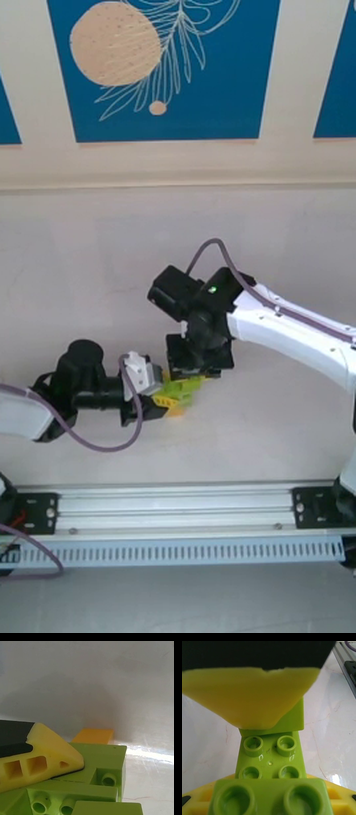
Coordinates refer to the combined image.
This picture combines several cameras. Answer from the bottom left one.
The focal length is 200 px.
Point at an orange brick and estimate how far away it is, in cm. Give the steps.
Location: (93, 735)
Edge pixels: (76, 735), (113, 736)
Span in pixels = sqrt((113 - 76)^2 + (736 - 735)^2) = 37 px
Physical span: about 3.3 cm
Depth = focal length * physical span / span in pixels = 200 * 3.3 / 37 = 17.8 cm
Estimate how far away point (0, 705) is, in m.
0.203
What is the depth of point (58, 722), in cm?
20.0
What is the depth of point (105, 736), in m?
0.178
